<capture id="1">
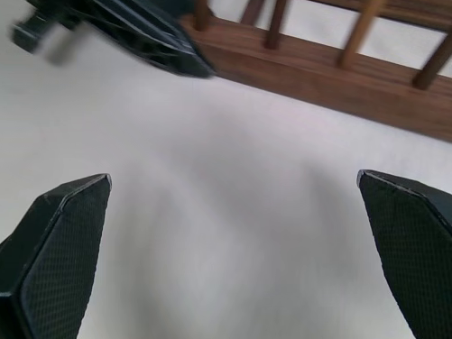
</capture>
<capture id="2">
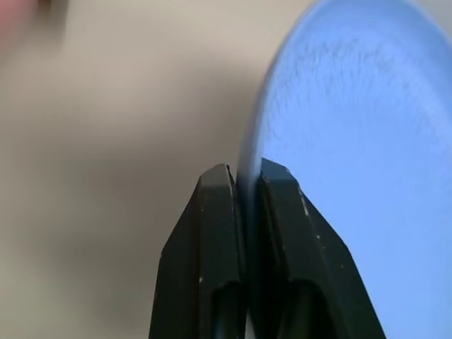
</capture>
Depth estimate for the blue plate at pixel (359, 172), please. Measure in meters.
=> Approximately 0.150 meters.
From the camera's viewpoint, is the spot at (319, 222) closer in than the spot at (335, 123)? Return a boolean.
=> True
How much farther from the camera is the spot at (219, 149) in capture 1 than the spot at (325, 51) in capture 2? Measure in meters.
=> 0.027 meters.
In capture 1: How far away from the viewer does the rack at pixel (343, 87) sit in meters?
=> Approximately 0.177 meters.
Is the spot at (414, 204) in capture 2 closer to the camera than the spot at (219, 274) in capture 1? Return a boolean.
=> False
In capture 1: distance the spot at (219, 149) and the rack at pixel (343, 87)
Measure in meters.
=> Approximately 0.069 meters.
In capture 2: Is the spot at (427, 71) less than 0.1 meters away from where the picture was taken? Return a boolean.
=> False
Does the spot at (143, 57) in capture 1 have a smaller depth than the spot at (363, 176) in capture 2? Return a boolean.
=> False
